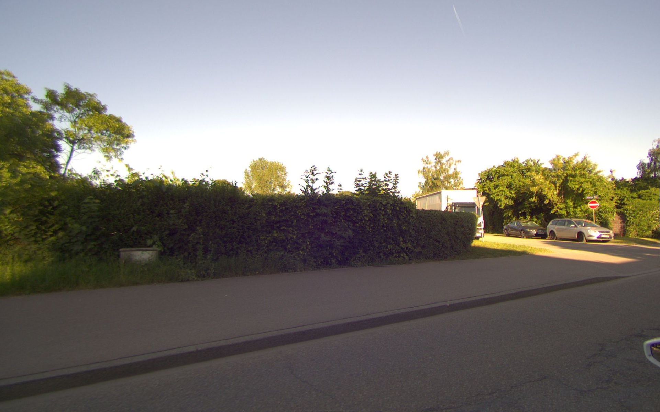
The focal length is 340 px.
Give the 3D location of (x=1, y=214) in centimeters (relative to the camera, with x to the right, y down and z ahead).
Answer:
(-760, 13, 777)

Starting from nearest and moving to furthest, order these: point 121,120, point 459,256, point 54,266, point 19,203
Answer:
point 54,266 < point 19,203 < point 121,120 < point 459,256

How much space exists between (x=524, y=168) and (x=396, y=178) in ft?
87.9

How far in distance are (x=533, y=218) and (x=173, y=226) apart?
31479mm

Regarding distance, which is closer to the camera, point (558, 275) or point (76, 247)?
point (76, 247)

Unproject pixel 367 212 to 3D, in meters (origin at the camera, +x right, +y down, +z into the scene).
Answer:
(1.05, 0.10, 10.14)

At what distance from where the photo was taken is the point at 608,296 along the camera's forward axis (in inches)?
264

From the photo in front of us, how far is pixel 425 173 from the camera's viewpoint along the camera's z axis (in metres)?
54.9

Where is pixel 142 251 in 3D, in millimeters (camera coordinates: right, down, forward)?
(-4322, 932, 7712)

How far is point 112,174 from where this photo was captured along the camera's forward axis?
8139 millimetres

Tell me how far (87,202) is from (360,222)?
6805mm

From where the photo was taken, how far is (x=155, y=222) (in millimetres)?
8073

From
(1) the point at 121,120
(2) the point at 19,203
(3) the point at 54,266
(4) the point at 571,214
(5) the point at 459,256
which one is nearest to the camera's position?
(3) the point at 54,266

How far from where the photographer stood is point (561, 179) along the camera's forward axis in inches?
1092

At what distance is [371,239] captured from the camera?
1017 cm

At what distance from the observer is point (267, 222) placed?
29.2 feet

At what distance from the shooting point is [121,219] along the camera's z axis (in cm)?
788

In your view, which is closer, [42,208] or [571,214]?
[42,208]

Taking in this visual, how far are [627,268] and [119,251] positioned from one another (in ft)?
45.5

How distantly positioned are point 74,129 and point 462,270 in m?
11.1

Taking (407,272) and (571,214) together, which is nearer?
(407,272)

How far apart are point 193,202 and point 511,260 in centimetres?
1002

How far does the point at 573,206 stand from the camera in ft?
86.5
